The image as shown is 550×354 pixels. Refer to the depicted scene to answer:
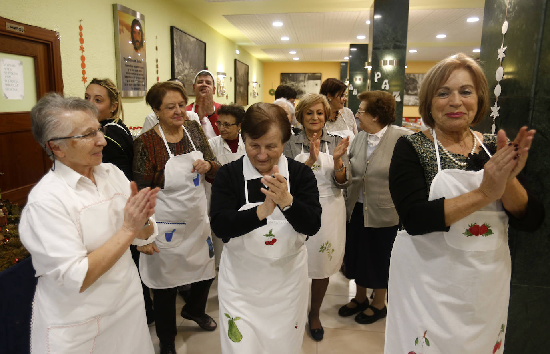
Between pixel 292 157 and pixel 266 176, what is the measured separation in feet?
3.92

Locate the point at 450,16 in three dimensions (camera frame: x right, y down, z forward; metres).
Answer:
(3.80, -3.47, 7.63)

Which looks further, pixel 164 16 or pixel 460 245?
pixel 164 16

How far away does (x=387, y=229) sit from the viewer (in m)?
2.73

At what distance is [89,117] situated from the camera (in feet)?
4.59

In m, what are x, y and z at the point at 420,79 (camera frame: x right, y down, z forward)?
(6.53, -4.36, 15.84)

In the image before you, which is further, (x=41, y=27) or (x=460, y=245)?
(x=41, y=27)

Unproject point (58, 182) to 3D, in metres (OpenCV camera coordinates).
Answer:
(-0.80, 0.02, 1.31)

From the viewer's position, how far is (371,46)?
23.0 ft

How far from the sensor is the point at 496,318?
1.42m

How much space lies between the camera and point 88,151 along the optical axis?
4.50 ft

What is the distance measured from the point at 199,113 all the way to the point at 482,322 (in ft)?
9.70

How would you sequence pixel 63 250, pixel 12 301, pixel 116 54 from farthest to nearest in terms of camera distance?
pixel 116 54 > pixel 12 301 > pixel 63 250

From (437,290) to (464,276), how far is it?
4.7 inches

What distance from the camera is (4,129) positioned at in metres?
3.01

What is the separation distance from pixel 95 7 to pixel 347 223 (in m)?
3.92

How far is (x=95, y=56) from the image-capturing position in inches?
168

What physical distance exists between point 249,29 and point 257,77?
255 inches

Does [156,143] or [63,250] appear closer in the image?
[63,250]

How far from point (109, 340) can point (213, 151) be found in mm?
1810

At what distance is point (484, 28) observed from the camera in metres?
2.10

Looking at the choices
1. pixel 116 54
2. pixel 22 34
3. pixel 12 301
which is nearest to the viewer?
pixel 12 301

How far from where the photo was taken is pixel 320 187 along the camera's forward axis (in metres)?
2.52
